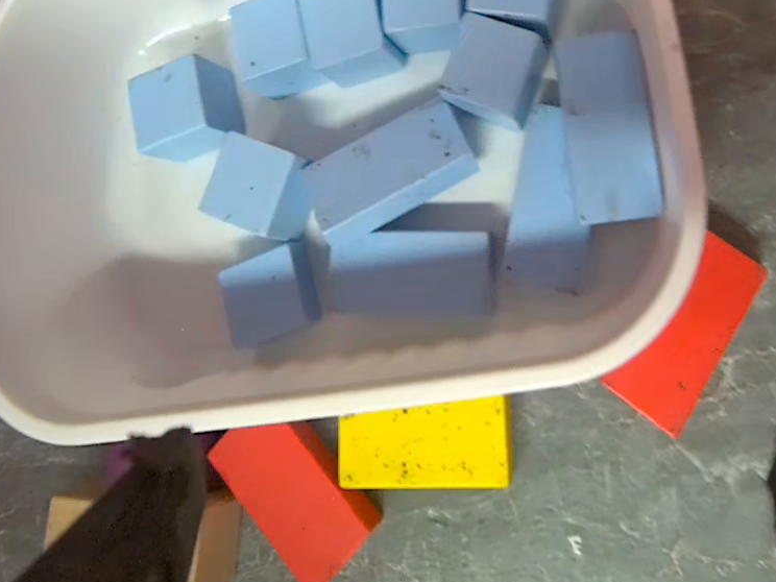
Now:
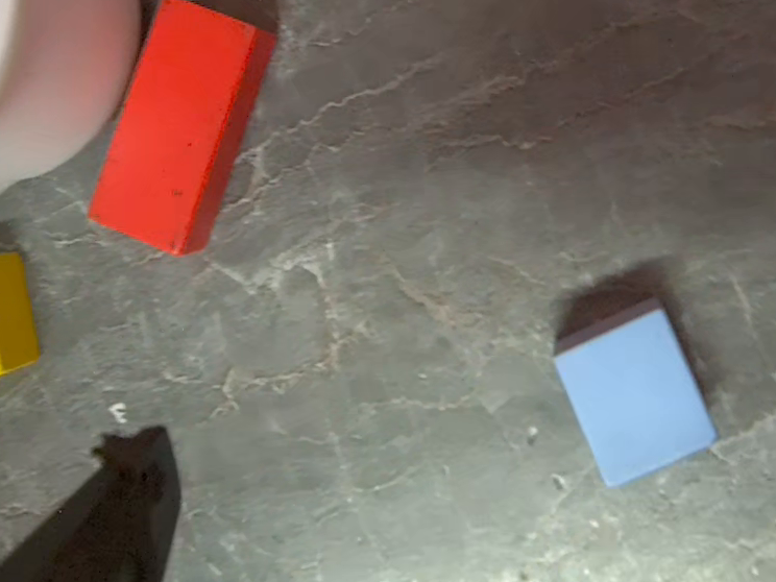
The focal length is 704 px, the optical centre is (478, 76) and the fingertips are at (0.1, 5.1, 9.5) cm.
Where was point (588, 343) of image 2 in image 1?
out of view
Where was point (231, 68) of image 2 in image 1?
[742, 298]
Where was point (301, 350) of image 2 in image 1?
[747, 544]
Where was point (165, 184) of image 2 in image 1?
[672, 375]
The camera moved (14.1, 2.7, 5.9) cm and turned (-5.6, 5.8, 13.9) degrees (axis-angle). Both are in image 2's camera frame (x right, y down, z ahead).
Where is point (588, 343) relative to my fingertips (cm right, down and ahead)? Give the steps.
Same point in image 1: out of view, so can't triangulate
Depth ≈ 16.8 cm
Right of the camera ≈ 2.6 cm
Down from the camera ≈ 6.0 cm
From the fingertips = (right, down, depth) − fingertips = (2.6, 6.0, 16.8) − (0.1, 5.1, 9.5) = (2.5, 0.9, 7.3) cm
If I closed now, would that point be between the fingertips? no
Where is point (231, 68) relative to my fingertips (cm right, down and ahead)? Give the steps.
Same point in image 1: (742, 298)
Lens distortion: small
Corrected for the turn = (742, 298) rotated by (5.6, -5.8, -13.9) degrees = (694, 162)
Parallax in x = 694 − 231 = 463 px
Pixels from centre = 694 − 478 = 216 px
Depth = (focal length × move right − pixels from centre × move ahead) ÷ parallax = (704 × 14.1 − 216 × 5.9) ÷ 463 = (9926.4 − 1274.4) ÷ 463 = 8652 ÷ 463 = 18.7 cm
Right of the camera = (x − centre x) × depth ÷ focal length = (231 − 478) × 18.7 ÷ 704 = -6.6 cm
Down from the camera = (y − centre y) × depth ÷ focal length = (68 − 76) × 18.7 ÷ 704 = -0.2 cm
From the fingertips = (right, down, depth) − fingertips = (-6.6, -0.2, 18.7) − (0.1, 5.1, 9.5) = (-6.7, -5.3, 9.2) cm
If I closed now, would that point be between the fingertips? no
